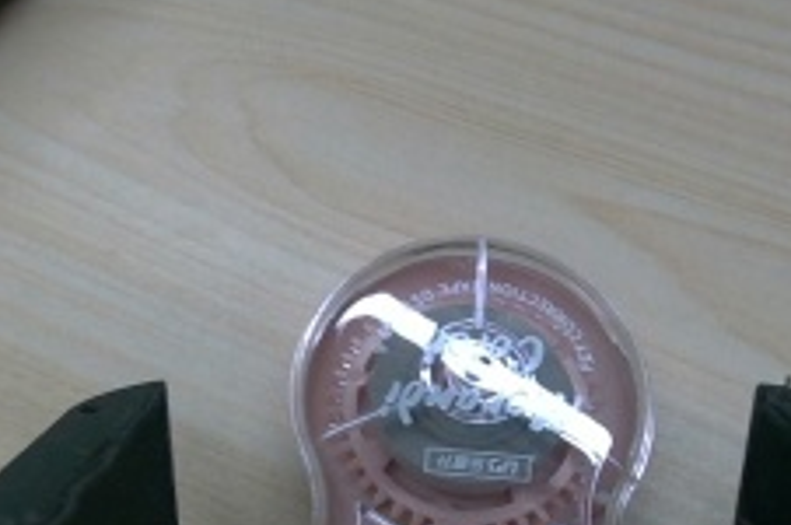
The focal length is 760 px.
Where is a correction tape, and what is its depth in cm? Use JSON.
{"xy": [470, 397], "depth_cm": 10.6}
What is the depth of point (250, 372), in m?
0.127
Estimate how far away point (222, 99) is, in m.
0.155
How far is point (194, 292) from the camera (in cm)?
13.4
